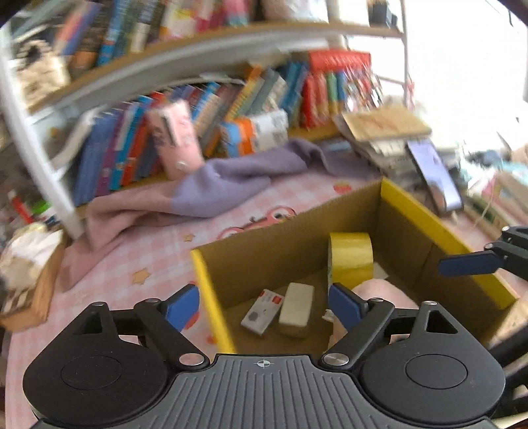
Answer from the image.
To wedge a folded napkin into the gap between the pink plush toy and the pale eraser block near (296,305), which side of the pink plush toy should it go against, from the camera's view: right or left?
left
Is the pink plush toy's center x pixel coordinate less than the pale eraser block near (296,305)'s?
no
Starting at the middle of the photo, does the path to the yellow tape roll head towards or away from the left border?
away from
